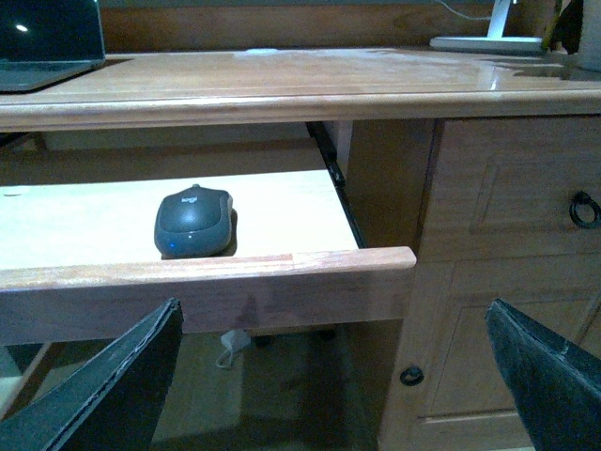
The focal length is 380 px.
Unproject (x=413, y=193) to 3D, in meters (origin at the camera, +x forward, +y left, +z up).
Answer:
(0.485, -0.147, 0.048)

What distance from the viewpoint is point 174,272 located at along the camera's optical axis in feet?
0.73

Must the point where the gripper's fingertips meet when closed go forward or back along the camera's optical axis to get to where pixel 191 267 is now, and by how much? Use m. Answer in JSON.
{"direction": "forward", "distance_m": 0.127}

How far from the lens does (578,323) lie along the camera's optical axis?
0.59 meters

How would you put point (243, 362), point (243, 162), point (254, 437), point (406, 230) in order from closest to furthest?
point (243, 162) → point (406, 230) → point (254, 437) → point (243, 362)

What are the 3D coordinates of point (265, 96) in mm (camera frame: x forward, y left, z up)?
(371, 35, 133)

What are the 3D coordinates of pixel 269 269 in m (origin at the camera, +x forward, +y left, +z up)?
(0.225, 0.019, -0.023)

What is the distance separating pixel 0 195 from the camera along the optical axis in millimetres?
359

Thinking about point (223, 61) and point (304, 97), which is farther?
point (223, 61)

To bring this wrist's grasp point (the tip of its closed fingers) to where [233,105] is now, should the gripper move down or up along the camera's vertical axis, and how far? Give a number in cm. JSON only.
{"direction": "up", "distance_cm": 14.5}

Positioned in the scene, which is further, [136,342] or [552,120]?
[552,120]

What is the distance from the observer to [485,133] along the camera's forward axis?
0.41 meters

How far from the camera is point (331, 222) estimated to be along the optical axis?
31.5 centimetres

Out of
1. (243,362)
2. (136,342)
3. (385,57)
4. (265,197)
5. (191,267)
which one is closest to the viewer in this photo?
(136,342)

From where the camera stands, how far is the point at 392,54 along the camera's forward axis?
0.69 metres

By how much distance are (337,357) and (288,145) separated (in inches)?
29.55

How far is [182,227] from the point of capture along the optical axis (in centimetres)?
25.5

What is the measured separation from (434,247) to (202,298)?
35.9 centimetres

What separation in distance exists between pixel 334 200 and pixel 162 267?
0.570ft

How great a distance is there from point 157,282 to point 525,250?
1.588ft

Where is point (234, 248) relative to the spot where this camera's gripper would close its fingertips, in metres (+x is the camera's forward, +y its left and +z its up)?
(0.177, 0.057, 0.009)

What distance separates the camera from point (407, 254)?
23.6 cm

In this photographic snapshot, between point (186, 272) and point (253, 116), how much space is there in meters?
0.20

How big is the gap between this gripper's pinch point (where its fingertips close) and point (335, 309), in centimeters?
14.4

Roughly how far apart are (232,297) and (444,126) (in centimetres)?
30.7

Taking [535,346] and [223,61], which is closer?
[535,346]

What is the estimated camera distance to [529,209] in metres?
0.47
